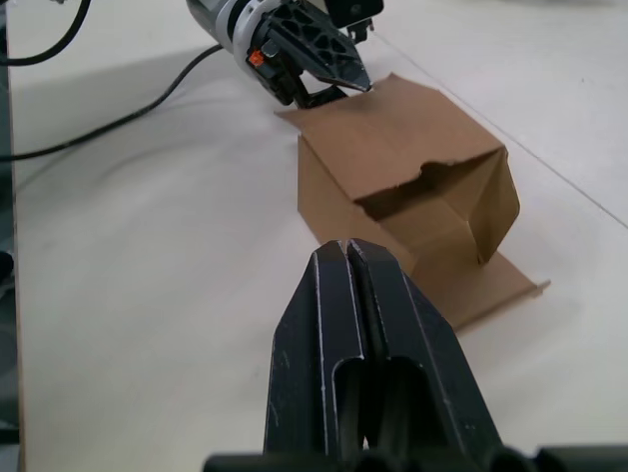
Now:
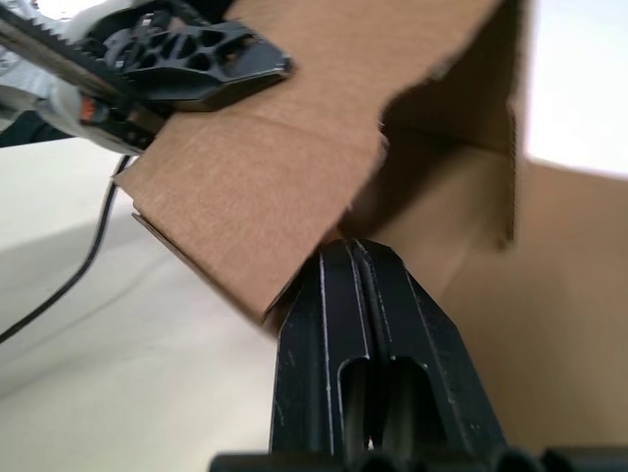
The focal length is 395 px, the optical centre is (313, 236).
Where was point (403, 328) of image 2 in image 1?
on the gripper
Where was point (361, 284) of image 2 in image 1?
on the gripper
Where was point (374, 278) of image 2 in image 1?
on the gripper
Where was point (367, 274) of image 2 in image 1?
on the gripper
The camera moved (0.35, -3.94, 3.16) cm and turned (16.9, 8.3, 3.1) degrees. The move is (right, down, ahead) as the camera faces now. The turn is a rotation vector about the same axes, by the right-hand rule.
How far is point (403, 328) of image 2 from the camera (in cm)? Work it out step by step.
Match in image 1: it moves with the camera, so can't triangulate
Depth: about 6.3 cm
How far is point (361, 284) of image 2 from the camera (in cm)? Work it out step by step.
Match in image 1: it moves with the camera, so can't triangulate
Depth: about 7.3 cm
